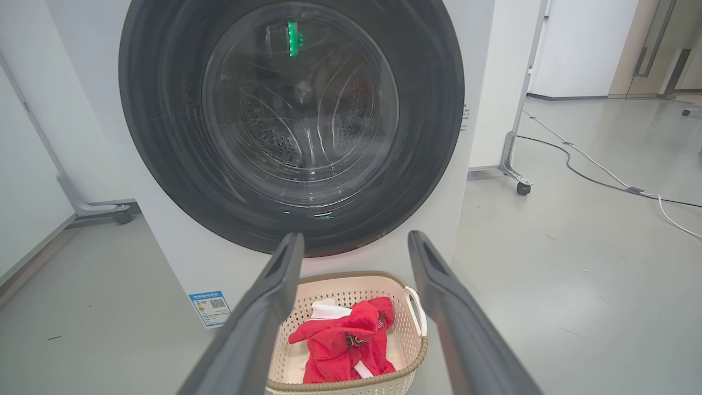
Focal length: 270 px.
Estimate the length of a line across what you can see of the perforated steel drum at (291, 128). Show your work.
Actual span ≈ 46.0 cm
Edges: (129, 128), (459, 128)
Span in the image = 459 - 129 = 330 px
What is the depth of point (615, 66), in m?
2.65
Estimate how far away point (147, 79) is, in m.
0.33
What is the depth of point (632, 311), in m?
0.60
